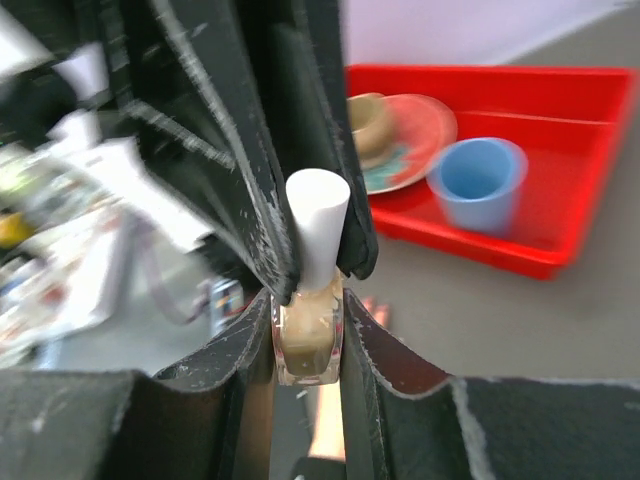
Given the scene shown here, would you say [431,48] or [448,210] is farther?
[431,48]

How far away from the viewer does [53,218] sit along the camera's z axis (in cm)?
89.3

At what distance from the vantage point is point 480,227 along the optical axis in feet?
1.447

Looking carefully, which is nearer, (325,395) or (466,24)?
(325,395)

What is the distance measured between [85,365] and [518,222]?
71.6 cm

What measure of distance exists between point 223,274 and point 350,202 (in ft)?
1.476

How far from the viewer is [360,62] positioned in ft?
2.354

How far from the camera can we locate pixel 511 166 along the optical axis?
0.399 m

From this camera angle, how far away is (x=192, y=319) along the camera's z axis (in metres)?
0.628

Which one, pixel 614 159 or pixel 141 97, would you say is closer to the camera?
pixel 141 97

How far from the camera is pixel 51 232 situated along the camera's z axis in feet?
2.846

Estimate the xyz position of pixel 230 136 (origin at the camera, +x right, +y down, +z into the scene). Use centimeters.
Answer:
(-2.1, -2.5, 9.3)

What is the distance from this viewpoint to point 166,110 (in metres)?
0.122

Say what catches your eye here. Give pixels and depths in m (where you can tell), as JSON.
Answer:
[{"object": "tray", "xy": [560, 84], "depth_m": 0.518}, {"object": "small clear polish bottle", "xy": [308, 345]}, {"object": "white cap", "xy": [317, 230], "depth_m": 0.092}]

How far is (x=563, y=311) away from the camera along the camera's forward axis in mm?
428

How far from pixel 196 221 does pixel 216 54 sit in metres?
0.409

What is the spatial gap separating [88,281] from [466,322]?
66.8cm

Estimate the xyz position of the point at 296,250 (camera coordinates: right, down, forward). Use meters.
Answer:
(-0.006, 0.002, 0.096)
